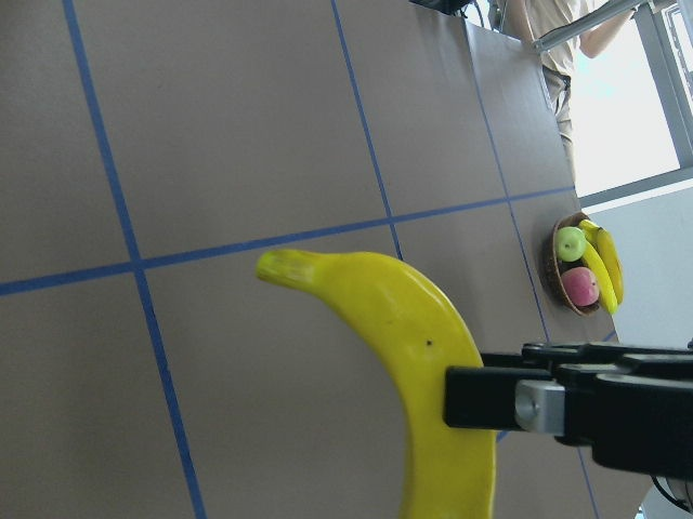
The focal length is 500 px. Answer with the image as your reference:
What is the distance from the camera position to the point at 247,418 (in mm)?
524

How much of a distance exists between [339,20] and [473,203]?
1.321ft

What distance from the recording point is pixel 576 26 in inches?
45.00

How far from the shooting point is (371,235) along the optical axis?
721 mm

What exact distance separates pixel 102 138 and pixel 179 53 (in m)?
0.14

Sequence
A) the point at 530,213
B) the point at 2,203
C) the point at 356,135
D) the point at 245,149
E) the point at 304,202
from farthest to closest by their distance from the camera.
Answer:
1. the point at 530,213
2. the point at 356,135
3. the point at 304,202
4. the point at 245,149
5. the point at 2,203

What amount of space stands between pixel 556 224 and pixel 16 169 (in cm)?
108.0

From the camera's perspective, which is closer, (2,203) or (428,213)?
(2,203)

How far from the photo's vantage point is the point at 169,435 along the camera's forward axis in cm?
46.3

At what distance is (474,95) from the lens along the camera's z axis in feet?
3.38

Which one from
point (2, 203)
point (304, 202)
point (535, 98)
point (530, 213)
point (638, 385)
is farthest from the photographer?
point (535, 98)

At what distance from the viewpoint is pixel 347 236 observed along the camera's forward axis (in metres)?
0.68

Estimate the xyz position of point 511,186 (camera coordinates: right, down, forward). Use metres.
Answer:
(0.352, -0.160, 1.072)

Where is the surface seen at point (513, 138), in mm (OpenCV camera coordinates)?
(374, -275, 1123)

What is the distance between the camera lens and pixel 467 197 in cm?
93.2

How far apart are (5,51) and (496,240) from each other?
0.82 meters

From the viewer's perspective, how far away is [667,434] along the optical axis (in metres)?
0.14

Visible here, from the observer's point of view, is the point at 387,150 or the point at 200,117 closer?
the point at 200,117

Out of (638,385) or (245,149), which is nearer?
(638,385)

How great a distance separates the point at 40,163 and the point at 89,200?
0.156ft

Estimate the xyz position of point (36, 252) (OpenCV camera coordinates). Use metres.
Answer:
(-0.255, -0.008, 0.413)

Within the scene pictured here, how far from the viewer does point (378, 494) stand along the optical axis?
0.64m

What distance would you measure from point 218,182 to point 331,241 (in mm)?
175
